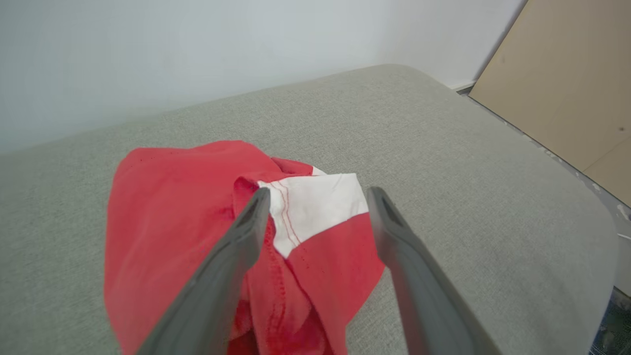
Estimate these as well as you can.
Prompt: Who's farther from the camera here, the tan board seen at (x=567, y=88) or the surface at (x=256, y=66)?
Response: the tan board seen at (x=567, y=88)

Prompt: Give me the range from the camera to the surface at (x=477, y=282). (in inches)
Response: 8.6 inches

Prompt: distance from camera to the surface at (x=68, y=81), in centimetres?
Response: 33.2 centimetres

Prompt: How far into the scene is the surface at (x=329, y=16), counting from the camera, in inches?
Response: 19.8 inches

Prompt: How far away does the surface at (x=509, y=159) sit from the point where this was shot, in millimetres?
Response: 342 millimetres

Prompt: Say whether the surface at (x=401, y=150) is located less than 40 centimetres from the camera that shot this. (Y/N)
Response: Y

